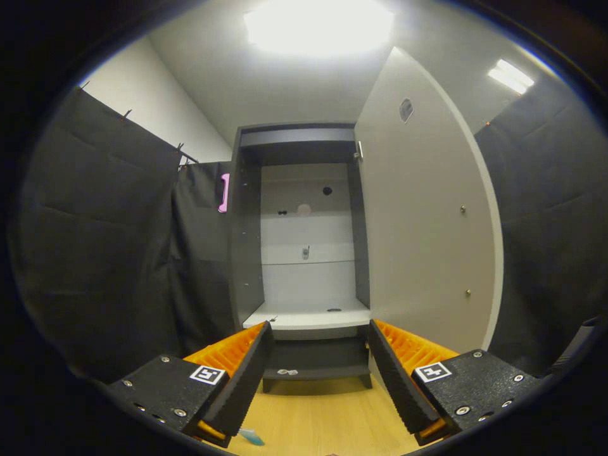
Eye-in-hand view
the grey cabinet at column 299, row 253 z-depth = 73.6 cm
the white shelf at column 309, row 315 z-depth = 52.2 cm
pixel column 264, row 183 z-depth = 80.3 cm
pixel column 467, row 244 z-depth = 15.4 cm
pixel column 240, row 229 z-depth = 52.6 cm
